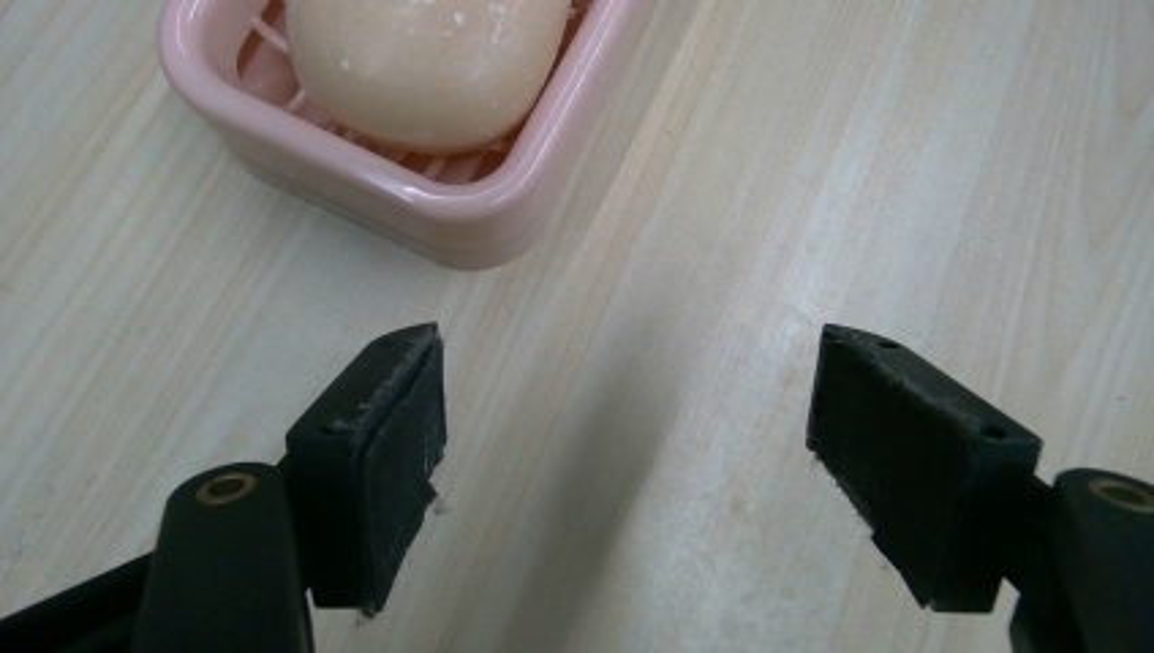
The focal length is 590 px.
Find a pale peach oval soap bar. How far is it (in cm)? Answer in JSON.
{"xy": [423, 72], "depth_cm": 11.3}
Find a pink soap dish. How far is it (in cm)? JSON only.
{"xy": [464, 208], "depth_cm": 11.8}
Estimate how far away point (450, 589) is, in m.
0.14
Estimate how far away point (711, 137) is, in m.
0.16
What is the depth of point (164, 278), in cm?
14.2
